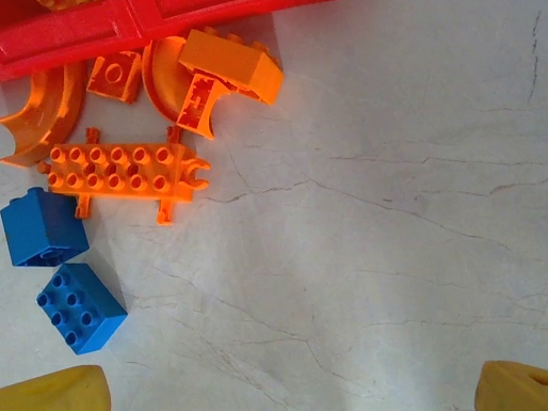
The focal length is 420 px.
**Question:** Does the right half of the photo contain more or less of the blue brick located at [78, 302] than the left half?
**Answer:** less

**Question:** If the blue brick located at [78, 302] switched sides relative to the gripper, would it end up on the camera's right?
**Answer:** yes

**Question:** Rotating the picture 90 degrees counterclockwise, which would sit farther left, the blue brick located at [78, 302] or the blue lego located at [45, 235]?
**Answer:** the blue lego

